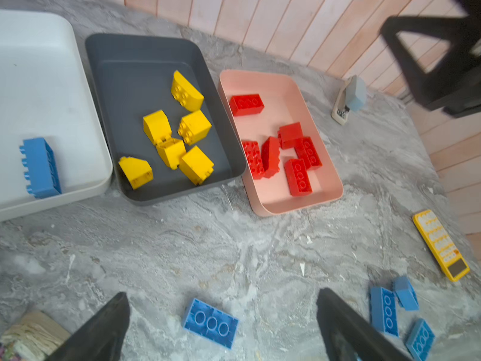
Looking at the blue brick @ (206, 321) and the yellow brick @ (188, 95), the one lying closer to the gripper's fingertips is the blue brick.
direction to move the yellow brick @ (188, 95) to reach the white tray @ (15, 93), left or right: left
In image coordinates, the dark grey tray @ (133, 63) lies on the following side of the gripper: left.
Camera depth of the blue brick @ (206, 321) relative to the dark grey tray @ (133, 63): closer.
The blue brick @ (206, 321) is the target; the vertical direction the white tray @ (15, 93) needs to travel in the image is down.
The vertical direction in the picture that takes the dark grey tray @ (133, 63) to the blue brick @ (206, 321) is down.
